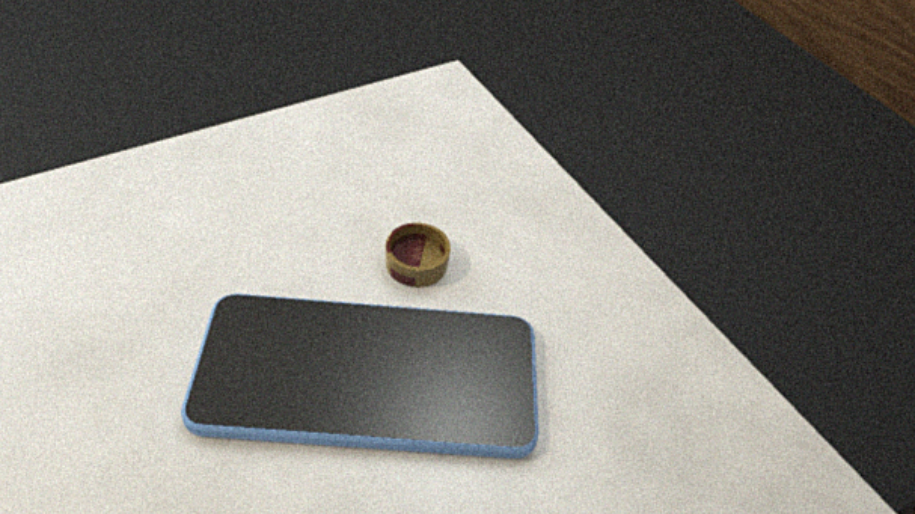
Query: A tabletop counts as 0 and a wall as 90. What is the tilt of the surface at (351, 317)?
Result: roughly 0 deg
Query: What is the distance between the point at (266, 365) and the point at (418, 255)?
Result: roughly 4 inches
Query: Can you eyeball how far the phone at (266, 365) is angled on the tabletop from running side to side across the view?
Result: roughly 2 deg
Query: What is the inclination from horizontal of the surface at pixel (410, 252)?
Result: roughly 0 deg
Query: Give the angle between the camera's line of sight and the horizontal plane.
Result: roughly 48 deg
